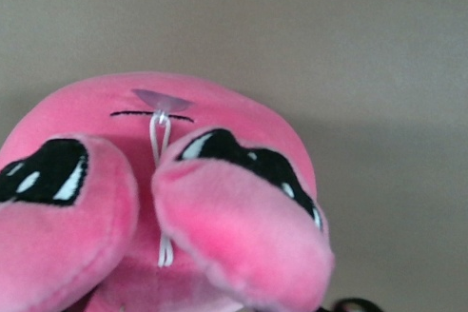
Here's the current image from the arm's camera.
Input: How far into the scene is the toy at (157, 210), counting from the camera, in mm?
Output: 118 mm
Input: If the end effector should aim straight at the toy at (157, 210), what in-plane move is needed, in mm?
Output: Left: 2 mm, up: 38 mm
